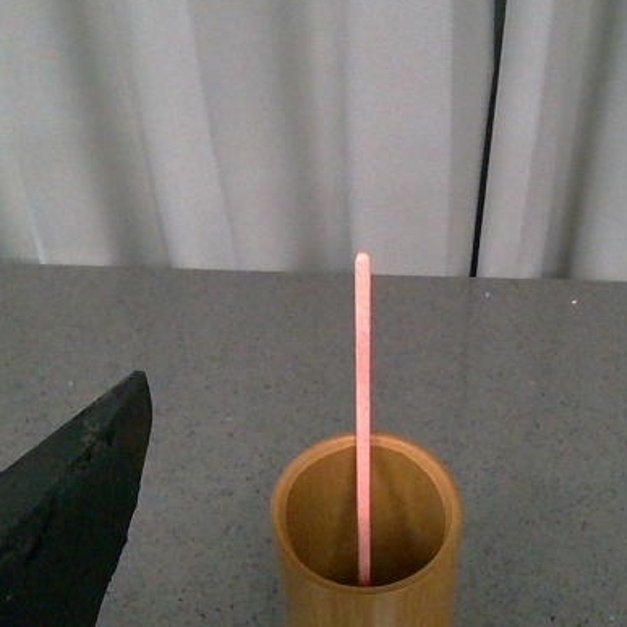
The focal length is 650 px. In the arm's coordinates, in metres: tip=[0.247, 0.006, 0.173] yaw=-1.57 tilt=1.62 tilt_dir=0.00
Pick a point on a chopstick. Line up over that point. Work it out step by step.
Chopstick: at (363, 399)
Going straight down, the gripper lands: below the picture
Gap right in the picture ~ -0.006 m
Gap up in the picture ~ 0.145 m
Picture right, in the arm's axes = (cos(yaw), sin(yaw)) = (cos(-1.57), sin(-1.57)) = (0.001, -1.000)
Picture up, in the arm's axes = (-sin(yaw), cos(yaw)) = (1.000, 0.001)
Move = gap right * picture right + gap up * picture up = -0.006 * (0.001, -1.000) + 0.145 * (1.000, 0.001) = (0.145, 0.006) m
Goal = tip + move = (0.247, 0.006) + (0.145, 0.006) = (0.392, 0.012) m
Distance to move = sqrt(0.145**2 + 0.006**2) = 0.145 m
Already lined up (within 0.02 m)? 0.145 >= 0.02, so no
